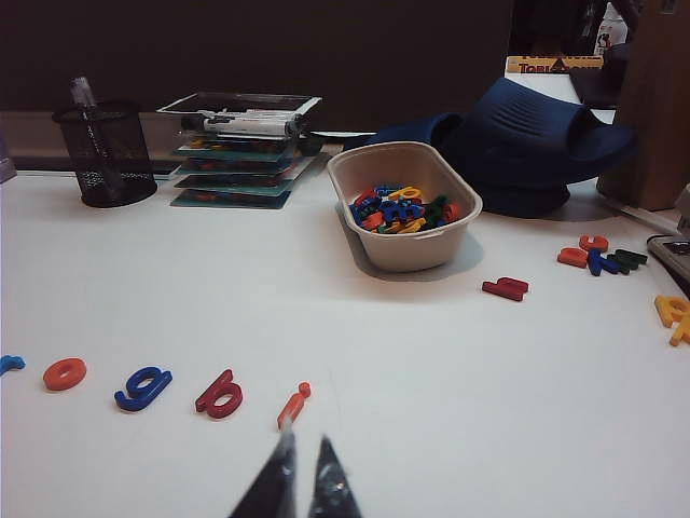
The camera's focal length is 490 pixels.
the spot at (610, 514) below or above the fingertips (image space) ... below
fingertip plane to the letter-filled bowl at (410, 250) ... 27.6 cm
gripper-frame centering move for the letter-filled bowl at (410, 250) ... 5.1 cm to the right, 11.9 cm down
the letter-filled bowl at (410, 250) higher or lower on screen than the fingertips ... higher
